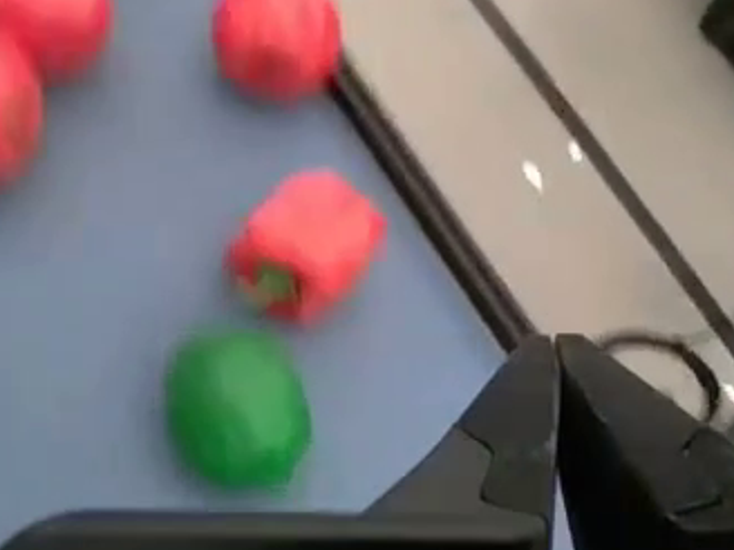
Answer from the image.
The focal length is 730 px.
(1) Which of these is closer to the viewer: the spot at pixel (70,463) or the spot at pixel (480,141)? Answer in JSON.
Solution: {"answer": "spot at pixel (70,463)"}
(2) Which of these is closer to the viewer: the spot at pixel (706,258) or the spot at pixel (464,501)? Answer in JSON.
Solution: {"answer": "spot at pixel (464,501)"}
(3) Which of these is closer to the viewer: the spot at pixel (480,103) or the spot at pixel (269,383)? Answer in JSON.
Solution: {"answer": "spot at pixel (269,383)"}
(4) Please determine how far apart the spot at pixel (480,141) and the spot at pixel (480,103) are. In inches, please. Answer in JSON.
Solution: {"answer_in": 4.6}
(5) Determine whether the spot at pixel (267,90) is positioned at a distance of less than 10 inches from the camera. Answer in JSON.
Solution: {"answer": false}
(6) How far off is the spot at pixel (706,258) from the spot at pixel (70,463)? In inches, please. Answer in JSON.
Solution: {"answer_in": 69.6}
